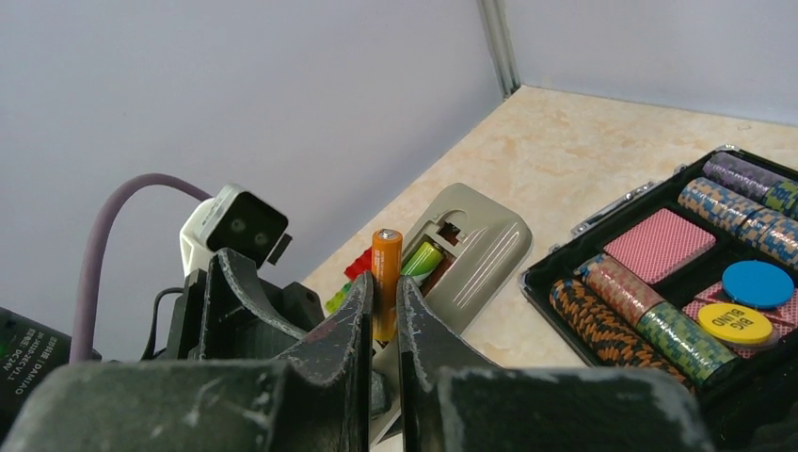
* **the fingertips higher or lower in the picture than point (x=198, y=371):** higher
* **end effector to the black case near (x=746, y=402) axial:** 1.5 cm
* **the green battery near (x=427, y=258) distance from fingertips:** 2.1 cm
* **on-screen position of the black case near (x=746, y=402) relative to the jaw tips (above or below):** below
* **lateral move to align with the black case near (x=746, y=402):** right 26.6 cm
